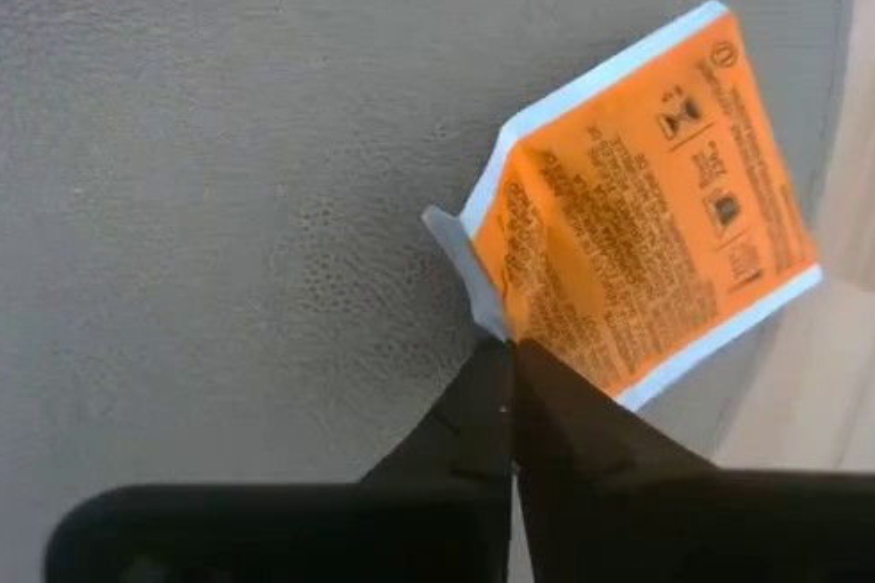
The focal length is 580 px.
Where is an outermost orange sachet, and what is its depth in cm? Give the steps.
Pixel: (635, 236)
Endpoints: (476, 320), (774, 144)
Size in the image = √((774 − 476)² + (320 − 144)²) = 346 px
True size ≈ 6.5 cm
Depth = focal length × true size ÷ size in the image = 580 × 6.5 ÷ 346 = 10.9 cm
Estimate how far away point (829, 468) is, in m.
0.134
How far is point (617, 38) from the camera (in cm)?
11.0
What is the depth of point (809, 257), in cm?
11.7
